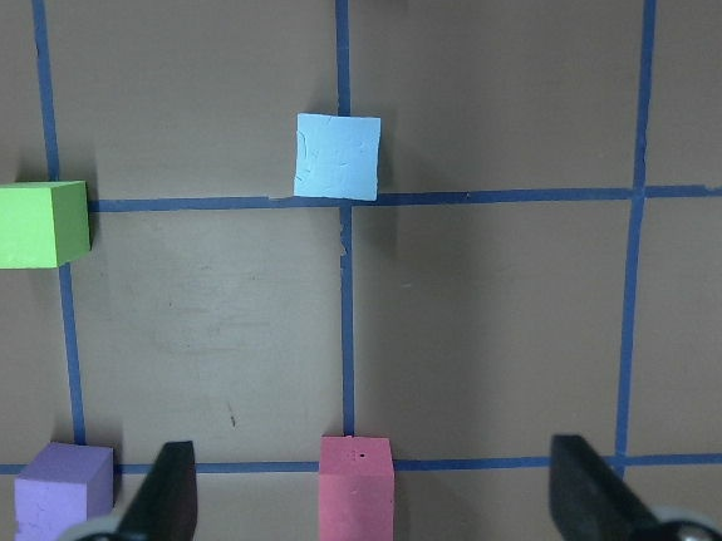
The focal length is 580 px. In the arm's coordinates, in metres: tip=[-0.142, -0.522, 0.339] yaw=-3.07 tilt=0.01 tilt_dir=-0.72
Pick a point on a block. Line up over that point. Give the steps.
Block: pixel (32, 226)
Spot straight below the gripper: (344, 268)
Error right in the image ≈ -0.231 m
Error up in the image ≈ 0.045 m
Image right, in the arm's axes = (cos(yaw), sin(yaw)) = (cos(-3.07), sin(-3.07)) = (-0.997, -0.072)
Image up, in the arm's axes = (-sin(yaw), cos(yaw)) = (0.072, -0.997)
Move = error right * image right + error up * image up = -0.231 * (-0.997, -0.072) + 0.045 * (0.072, -0.997) = (0.234, -0.028) m
New position = tip + move = (-0.142, -0.522) + (0.234, -0.028) = (0.092, -0.550) m
Length of the move = sqrt(0.234^2 + (-0.028)^2) = 0.236 m
Lined up already (within 0.02 m)? 0.236 >= 0.02, so no
